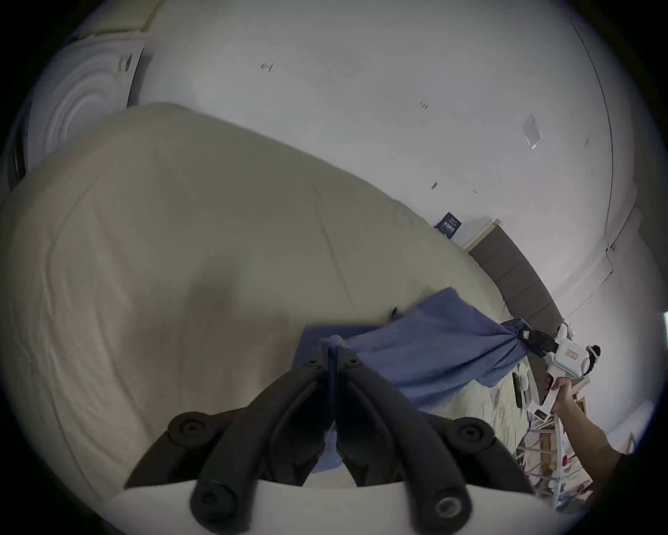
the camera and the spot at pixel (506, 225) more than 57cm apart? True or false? true
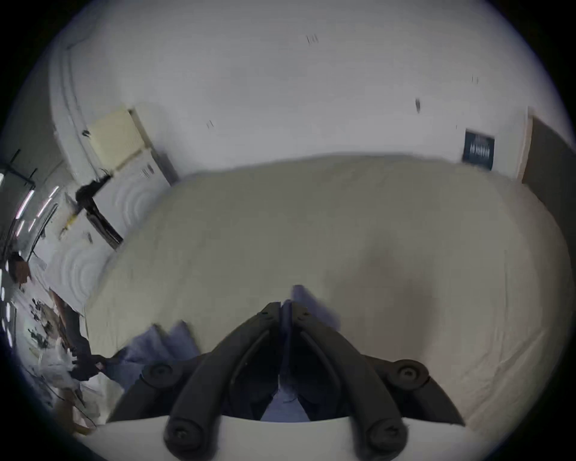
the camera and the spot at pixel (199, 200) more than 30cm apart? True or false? true
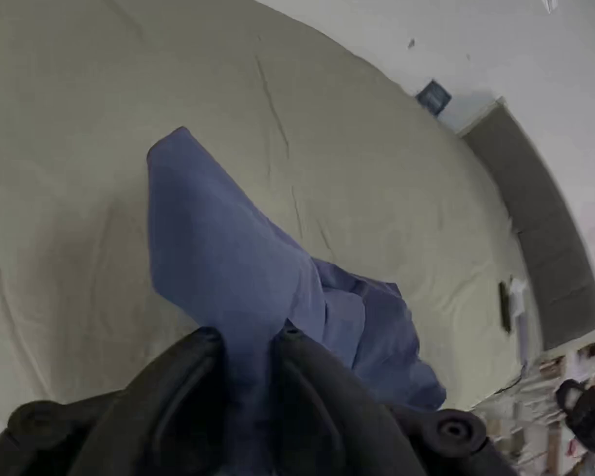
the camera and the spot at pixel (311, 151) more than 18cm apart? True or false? true
